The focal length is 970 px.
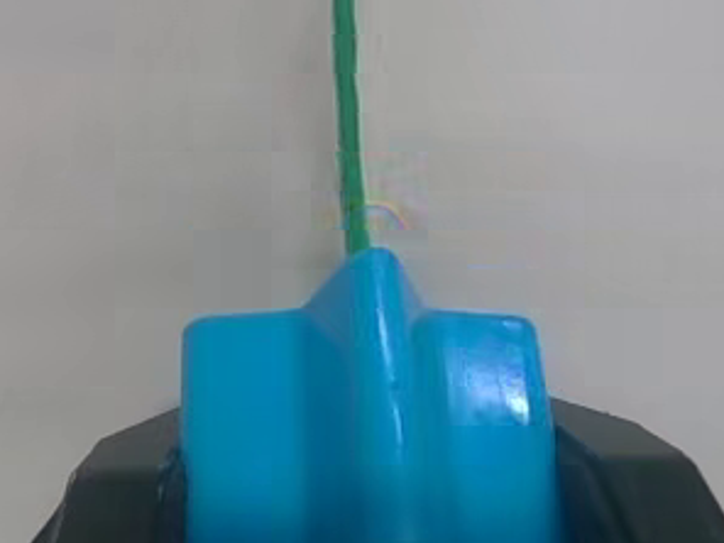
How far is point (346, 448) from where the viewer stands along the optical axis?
7.5cm

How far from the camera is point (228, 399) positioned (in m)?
0.08

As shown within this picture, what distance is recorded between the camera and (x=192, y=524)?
76mm

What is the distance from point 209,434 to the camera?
7.9 centimetres

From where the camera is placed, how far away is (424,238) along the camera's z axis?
0.11m

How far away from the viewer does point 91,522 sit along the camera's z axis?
6.7 cm

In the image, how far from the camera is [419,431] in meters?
0.08

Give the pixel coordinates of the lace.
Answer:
(350,57)

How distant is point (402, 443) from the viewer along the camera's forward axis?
0.243ft

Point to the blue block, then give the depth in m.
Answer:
[370, 473], 0.072 m
